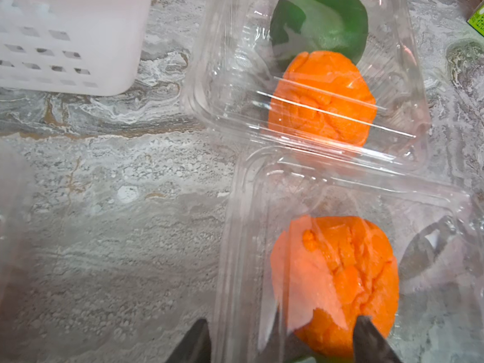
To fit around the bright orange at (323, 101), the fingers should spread 7 cm.
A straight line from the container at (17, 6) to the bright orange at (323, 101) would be 14 cm long.
